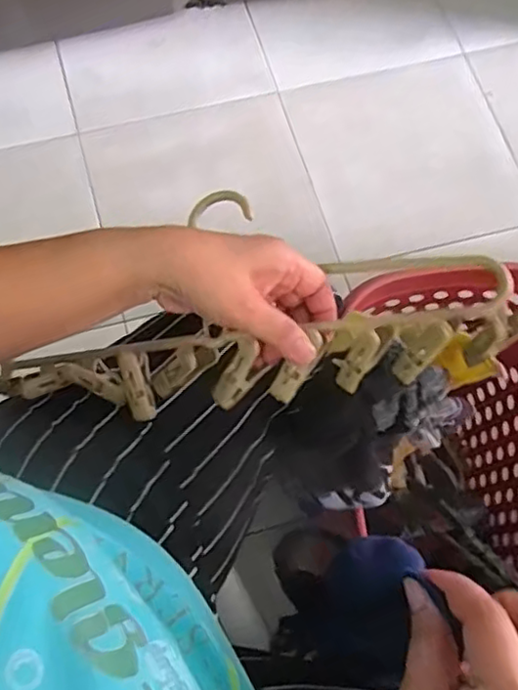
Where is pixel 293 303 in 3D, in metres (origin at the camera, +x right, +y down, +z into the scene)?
(0.024, -0.029, 0.445)

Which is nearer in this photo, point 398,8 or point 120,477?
point 120,477

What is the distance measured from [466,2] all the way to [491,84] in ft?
0.638

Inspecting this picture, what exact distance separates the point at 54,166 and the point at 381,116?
0.634 metres

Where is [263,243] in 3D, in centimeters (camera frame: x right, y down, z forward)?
(0.2, -6.4, 40.9)

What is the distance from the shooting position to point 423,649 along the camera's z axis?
11.78 inches

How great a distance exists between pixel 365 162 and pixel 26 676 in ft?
3.821

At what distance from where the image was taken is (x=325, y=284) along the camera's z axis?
17.14 inches

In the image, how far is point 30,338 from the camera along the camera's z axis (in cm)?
40.8

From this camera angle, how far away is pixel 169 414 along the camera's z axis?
0.487 meters

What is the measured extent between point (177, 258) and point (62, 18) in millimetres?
1044

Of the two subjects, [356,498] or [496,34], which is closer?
[356,498]

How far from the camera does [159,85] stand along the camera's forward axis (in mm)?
1238

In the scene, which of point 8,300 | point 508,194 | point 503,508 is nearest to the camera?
point 8,300

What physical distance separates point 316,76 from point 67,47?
48.1 centimetres

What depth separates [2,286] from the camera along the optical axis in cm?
38.1

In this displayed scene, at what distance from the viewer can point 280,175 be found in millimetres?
1219

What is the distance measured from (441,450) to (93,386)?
678 mm

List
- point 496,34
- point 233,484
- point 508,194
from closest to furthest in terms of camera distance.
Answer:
point 233,484 → point 508,194 → point 496,34

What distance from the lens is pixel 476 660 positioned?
270 millimetres

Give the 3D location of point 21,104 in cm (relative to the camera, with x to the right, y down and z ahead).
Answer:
(-44.5, -44.9, 117.6)

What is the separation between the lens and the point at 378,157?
1.250 metres
